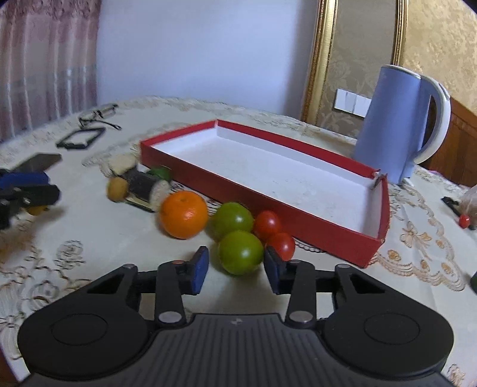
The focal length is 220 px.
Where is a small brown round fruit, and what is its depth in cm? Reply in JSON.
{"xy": [118, 187], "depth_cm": 21.6}
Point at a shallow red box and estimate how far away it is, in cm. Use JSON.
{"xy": [330, 200], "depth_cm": 27.3}
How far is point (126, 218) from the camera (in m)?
0.203
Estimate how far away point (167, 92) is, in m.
1.039
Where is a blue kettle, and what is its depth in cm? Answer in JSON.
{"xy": [391, 135], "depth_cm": 33.5}
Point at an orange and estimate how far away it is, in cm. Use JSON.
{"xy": [182, 214], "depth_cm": 18.0}
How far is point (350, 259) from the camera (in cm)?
18.3
